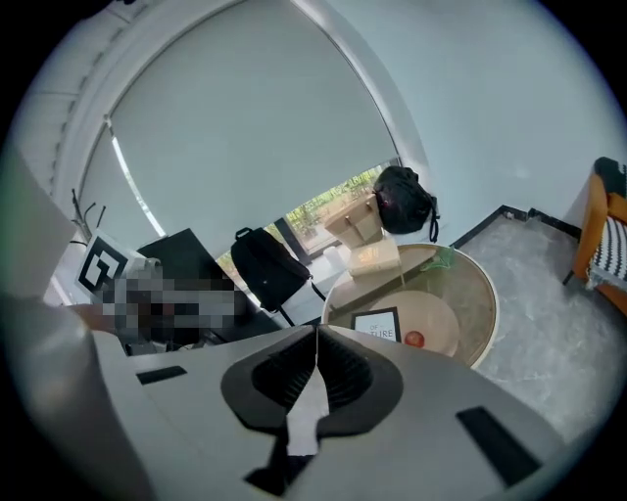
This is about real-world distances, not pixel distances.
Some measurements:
* **Euclidean distance the point at x=324, y=145 to the point at x=289, y=257:** 28.4 inches
* **Euclidean distance the point at x=335, y=133 to the point at x=240, y=167:** 24.0 inches
* **Euclidean distance the point at x=217, y=169 to the point at x=357, y=167:** 34.5 inches
* **estimated depth of the point at x=217, y=169:** 30.2 inches
